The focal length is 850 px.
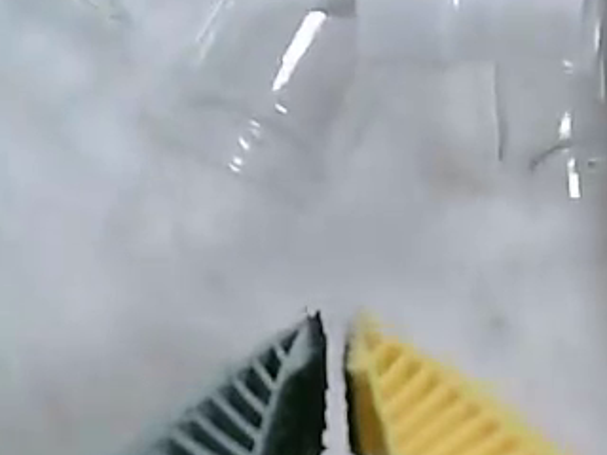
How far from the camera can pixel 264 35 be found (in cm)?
22.0

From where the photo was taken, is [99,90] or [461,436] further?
[99,90]

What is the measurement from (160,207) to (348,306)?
0.170 feet

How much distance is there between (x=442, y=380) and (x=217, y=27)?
0.445ft

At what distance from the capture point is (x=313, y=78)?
0.695ft

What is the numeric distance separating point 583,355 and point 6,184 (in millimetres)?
140

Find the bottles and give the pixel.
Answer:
(602, 44)

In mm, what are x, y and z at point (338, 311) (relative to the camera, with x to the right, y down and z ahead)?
(8, 18, 186)

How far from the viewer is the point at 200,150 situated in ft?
0.686

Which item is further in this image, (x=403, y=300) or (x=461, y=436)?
(x=403, y=300)

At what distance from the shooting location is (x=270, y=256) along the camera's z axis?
0.637ft

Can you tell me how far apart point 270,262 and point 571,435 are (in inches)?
2.89

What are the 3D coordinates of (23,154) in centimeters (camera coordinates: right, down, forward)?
(-6.8, -1.8, 21.8)

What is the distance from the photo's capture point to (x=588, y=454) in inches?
6.51

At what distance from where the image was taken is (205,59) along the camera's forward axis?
0.722ft

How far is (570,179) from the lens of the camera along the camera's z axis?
18.6cm

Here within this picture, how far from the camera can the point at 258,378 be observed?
117 mm
